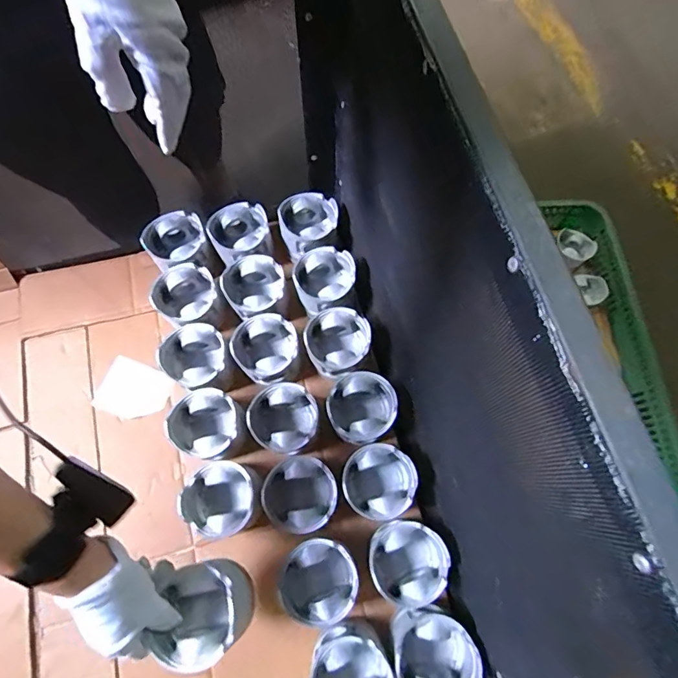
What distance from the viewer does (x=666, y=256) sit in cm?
108.9

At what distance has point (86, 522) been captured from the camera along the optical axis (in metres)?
0.369

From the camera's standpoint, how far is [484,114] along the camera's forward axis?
267 mm

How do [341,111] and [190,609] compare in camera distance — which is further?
[341,111]

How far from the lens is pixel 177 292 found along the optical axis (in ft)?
2.214

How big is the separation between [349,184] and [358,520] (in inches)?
18.80

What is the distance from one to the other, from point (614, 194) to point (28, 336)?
140.2 cm

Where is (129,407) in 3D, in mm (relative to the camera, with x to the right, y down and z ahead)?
(-318, 104, 655)

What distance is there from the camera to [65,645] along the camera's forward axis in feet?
1.791

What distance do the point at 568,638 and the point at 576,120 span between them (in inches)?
50.28

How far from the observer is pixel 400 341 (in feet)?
1.937

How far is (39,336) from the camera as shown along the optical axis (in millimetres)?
683

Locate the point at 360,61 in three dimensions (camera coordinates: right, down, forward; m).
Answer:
(0.022, -0.278, 0.431)

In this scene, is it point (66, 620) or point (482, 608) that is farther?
point (66, 620)

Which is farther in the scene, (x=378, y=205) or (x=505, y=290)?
(x=378, y=205)

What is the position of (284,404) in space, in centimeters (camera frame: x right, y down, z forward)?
(-7.4, 9.0, 59.5)

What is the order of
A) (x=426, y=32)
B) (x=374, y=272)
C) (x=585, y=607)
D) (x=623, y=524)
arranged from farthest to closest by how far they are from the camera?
(x=374, y=272), (x=426, y=32), (x=585, y=607), (x=623, y=524)

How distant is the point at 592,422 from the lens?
0.667ft

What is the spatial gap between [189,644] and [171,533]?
19.3cm

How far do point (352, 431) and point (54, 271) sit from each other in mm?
562

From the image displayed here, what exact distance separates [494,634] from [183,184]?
3.417 ft

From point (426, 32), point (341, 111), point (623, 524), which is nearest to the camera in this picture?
point (623, 524)

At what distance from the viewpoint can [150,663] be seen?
54.5cm
